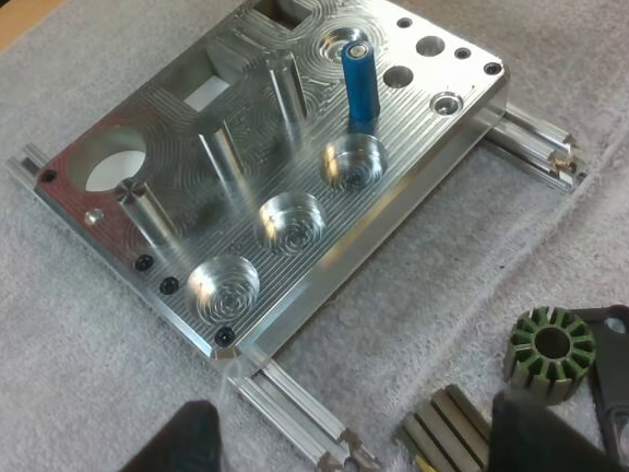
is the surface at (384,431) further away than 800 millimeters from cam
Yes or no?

No

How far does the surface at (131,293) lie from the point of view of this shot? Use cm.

About 41.0 centimeters

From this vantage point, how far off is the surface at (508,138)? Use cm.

About 40.0 centimeters

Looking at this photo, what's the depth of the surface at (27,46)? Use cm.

About 53.9 centimeters

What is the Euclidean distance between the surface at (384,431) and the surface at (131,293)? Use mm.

About 175 millimeters

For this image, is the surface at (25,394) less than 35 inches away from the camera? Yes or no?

Yes

